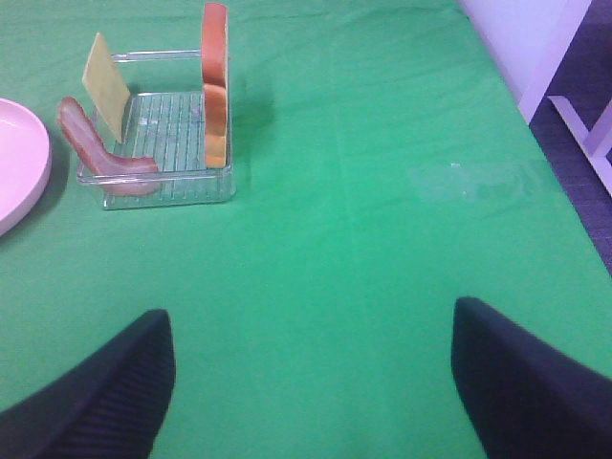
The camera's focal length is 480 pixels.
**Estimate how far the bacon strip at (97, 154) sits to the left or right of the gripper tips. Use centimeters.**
left 18.2 cm

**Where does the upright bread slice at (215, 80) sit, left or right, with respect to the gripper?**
left

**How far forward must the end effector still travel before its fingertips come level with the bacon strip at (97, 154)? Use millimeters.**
~328 mm

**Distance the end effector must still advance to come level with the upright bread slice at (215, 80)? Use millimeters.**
~320 mm

